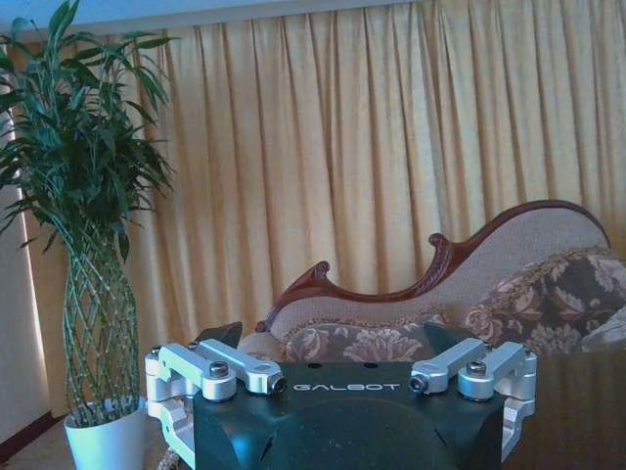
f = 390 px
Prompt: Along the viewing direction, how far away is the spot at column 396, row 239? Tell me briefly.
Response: The estimated depth of the spot at column 396, row 239 from the camera is 2.35 m.

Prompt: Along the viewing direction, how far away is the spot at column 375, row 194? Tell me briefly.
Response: The estimated depth of the spot at column 375, row 194 from the camera is 2.35 m.

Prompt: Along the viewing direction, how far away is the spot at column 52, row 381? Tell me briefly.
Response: The estimated depth of the spot at column 52, row 381 from the camera is 2.39 m.

